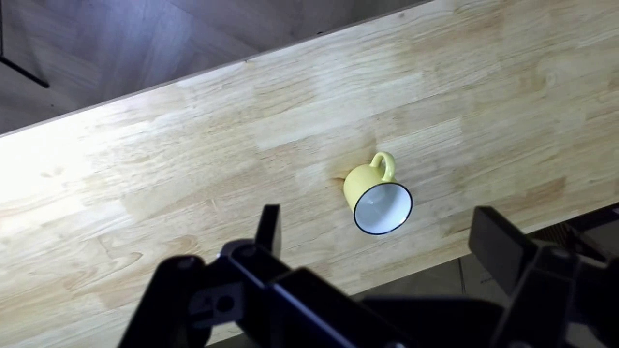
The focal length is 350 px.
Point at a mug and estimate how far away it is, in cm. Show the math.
Position in the image: (379, 198)
Edge pixels: (362, 165), (393, 230)
Span in pixels = √((393 - 362)² + (230 - 165)²) = 72 px
True span ≈ 11.8 cm
Depth = focal length · true span / span in pixels = 350 · 11.8 / 72 = 57.4 cm
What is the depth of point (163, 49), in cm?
113.7
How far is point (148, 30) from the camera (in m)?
1.109
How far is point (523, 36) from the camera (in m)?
0.560
